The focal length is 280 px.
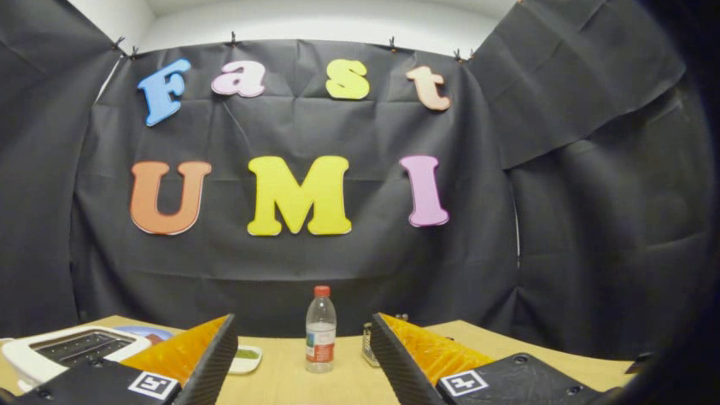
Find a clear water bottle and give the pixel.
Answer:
[321,331]

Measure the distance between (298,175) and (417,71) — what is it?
85.2 cm

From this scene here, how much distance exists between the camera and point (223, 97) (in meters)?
0.93

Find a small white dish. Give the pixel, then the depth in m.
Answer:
(246, 357), 0.496 m

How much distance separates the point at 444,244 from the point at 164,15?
7.872 ft

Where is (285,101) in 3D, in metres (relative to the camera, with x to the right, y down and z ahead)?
(-0.283, -0.463, 0.997)

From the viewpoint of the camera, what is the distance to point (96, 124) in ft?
2.13

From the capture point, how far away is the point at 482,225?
3.506 ft

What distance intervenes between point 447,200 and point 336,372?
0.83 metres

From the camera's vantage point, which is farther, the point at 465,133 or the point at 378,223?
the point at 465,133

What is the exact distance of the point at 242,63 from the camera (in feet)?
3.21

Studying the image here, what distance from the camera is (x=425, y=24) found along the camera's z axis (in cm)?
141.5

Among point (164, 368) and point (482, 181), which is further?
point (482, 181)

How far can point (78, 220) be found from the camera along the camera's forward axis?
579 mm

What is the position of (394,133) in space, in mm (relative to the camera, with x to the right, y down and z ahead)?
(146, -317, 1086)

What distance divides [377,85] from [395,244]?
78.2 cm

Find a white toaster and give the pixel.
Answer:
[79,348]

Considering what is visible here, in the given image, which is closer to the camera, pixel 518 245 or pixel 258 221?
pixel 258 221

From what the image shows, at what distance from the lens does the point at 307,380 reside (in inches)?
17.24

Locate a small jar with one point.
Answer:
(366,342)

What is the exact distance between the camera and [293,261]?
878 millimetres
